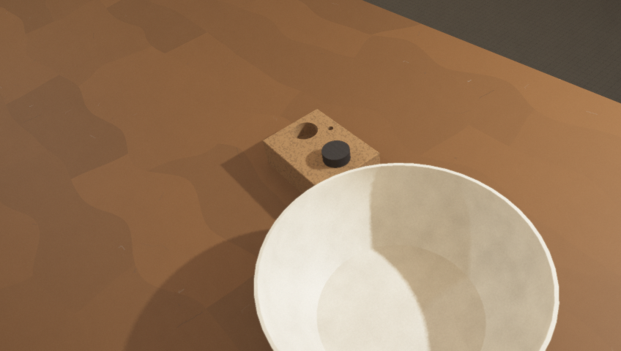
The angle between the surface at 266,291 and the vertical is 15°.
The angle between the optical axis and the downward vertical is 45°.
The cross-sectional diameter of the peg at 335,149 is 2.2 centimeters.
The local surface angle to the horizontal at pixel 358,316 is 0°.
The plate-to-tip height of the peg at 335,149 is 0.9 centimeters.
